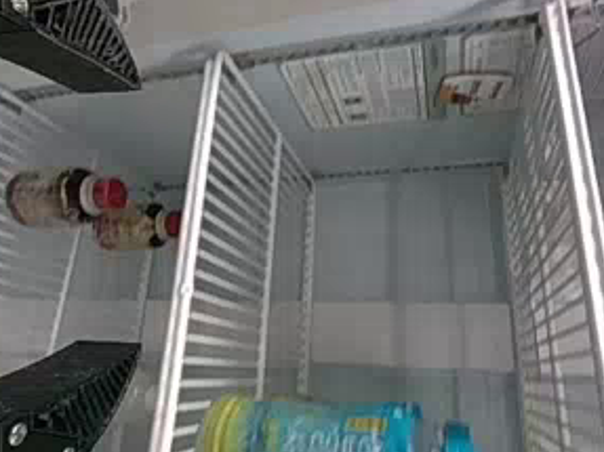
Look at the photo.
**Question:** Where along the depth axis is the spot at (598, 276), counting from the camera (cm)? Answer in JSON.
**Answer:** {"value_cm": 26.3}

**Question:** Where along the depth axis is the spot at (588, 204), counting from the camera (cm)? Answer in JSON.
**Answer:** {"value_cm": 27.6}

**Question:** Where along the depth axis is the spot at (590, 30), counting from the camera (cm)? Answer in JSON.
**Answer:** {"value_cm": 33.4}

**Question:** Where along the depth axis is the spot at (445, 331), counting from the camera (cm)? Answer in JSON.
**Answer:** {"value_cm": 59.6}

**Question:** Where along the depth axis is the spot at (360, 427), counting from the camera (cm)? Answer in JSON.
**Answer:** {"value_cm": 33.2}

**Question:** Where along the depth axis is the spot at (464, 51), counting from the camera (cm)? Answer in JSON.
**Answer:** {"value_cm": 42.0}

